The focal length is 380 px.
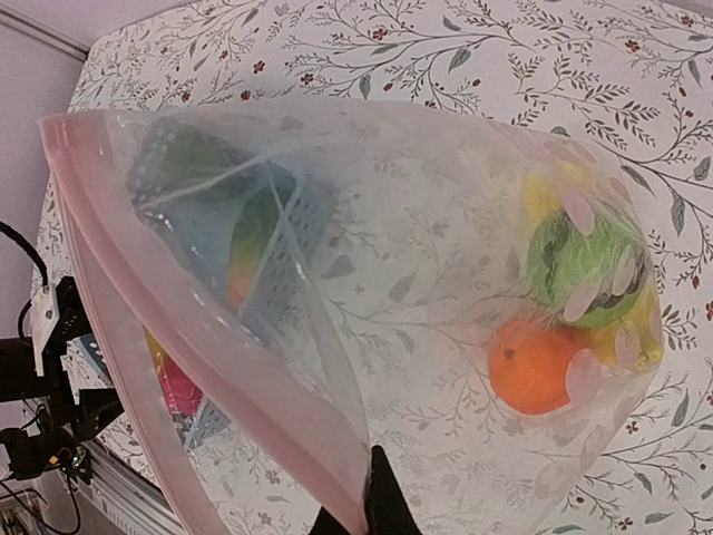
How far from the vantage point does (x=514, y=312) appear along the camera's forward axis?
28.0cm

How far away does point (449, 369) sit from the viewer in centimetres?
30.7

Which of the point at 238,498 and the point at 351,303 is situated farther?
the point at 238,498

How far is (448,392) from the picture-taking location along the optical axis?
30.6cm

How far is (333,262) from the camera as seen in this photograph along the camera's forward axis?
1.065 feet

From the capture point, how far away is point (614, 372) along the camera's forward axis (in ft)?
0.794

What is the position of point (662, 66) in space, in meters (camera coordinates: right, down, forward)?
(0.290, -0.190, 0.247)

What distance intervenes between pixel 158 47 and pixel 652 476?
2.665 ft

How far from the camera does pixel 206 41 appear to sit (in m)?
0.429

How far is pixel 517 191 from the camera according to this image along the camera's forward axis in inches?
11.09

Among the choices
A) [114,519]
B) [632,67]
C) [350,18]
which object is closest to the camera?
[632,67]

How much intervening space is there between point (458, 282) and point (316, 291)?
12.0 cm

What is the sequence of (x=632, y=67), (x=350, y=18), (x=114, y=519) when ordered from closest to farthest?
(x=632, y=67), (x=350, y=18), (x=114, y=519)

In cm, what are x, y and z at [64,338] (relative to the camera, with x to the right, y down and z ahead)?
(-23.4, 5.8, 23.6)

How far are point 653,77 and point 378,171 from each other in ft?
0.933

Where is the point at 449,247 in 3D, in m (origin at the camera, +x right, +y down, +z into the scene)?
(0.074, -0.014, 0.304)

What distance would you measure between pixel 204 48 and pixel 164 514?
2.133 feet

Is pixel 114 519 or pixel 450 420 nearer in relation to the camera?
pixel 450 420

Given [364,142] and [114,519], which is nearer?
[364,142]

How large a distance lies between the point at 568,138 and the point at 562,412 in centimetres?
22.8

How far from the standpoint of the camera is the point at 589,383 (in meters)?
0.246

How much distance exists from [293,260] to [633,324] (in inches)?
11.08

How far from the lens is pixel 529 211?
0.276 metres
